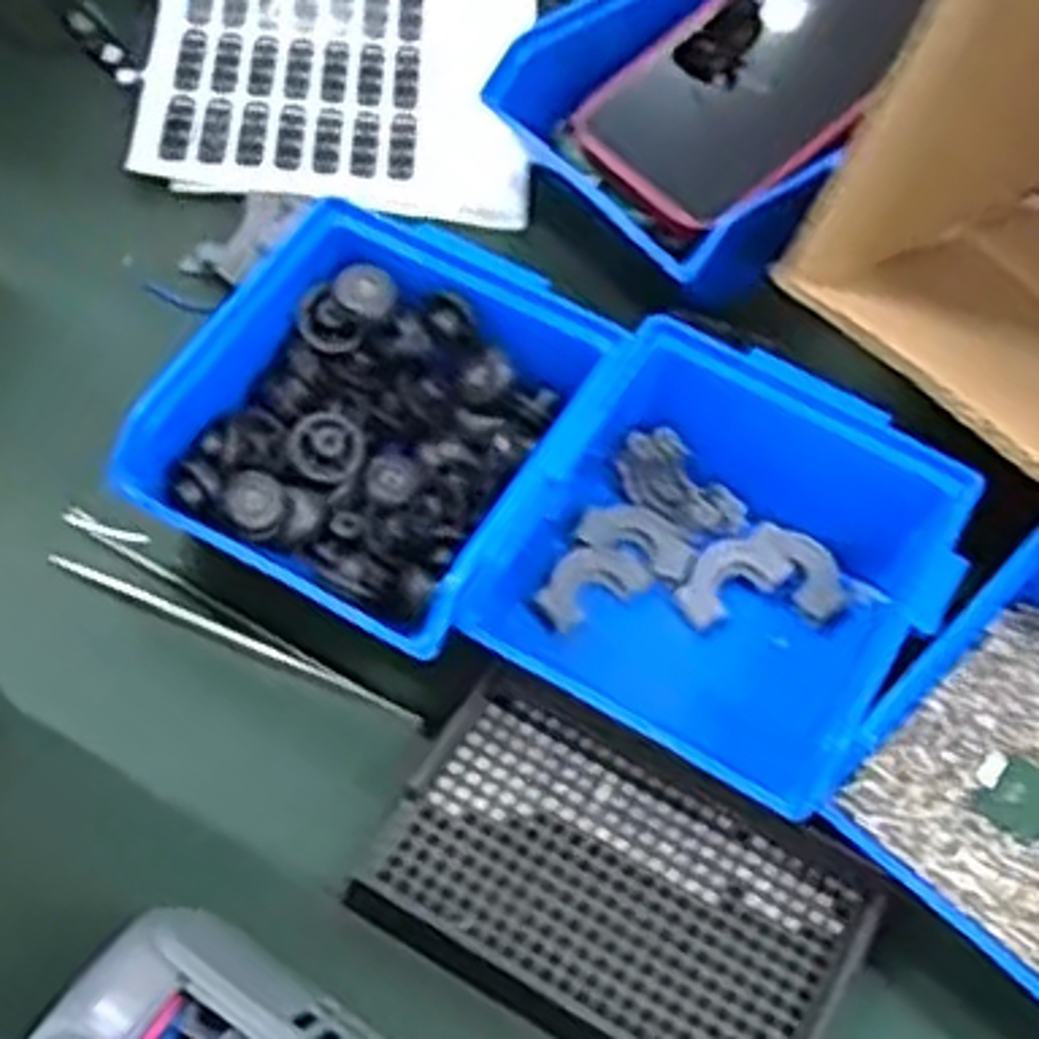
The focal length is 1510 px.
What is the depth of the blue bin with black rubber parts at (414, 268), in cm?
49.7
